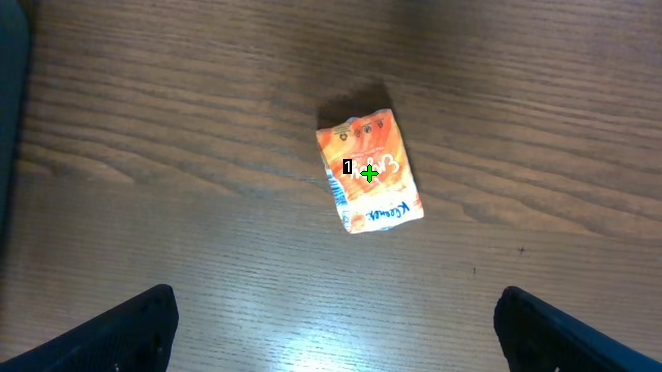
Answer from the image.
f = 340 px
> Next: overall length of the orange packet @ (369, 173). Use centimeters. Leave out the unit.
7.3
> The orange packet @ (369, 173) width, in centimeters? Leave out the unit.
5.1
